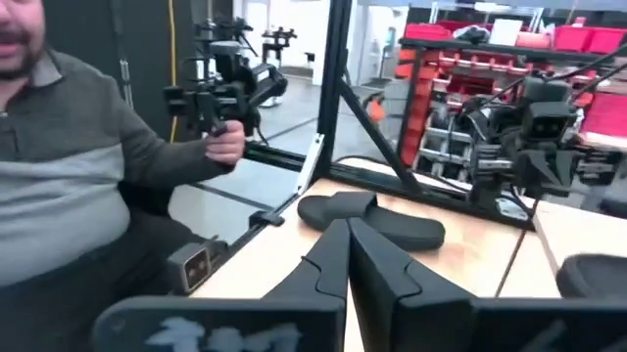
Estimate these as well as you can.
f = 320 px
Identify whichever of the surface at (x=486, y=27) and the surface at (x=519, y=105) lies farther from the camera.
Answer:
surface at (x=486, y=27)
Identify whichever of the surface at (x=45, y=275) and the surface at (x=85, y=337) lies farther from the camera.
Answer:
surface at (x=45, y=275)
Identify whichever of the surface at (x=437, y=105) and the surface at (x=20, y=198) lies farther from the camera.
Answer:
surface at (x=437, y=105)
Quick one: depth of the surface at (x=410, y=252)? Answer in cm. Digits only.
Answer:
50.7
